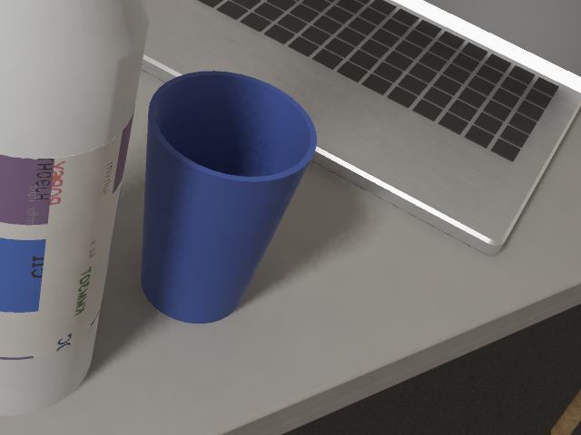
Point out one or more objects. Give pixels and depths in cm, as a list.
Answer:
- laptop (403,91): 66.5 cm

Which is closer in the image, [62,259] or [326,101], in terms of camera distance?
[62,259]

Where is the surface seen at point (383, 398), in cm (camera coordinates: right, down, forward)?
(15.0, 29.2, 161.1)

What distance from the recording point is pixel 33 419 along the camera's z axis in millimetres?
435

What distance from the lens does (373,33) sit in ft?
2.331

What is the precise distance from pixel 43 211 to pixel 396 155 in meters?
0.305

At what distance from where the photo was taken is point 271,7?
2.300ft

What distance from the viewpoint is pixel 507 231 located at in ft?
1.927

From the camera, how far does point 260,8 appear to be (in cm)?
69.7

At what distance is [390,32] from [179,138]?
0.287 metres

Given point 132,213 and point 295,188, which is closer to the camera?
point 295,188

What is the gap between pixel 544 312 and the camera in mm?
590

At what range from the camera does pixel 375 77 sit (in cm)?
66.9

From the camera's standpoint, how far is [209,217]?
0.434 m

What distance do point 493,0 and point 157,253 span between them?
1.252ft

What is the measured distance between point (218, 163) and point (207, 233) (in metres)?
0.065

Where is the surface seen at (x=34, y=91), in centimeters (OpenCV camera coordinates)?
(-8.1, -4.0, 31.5)
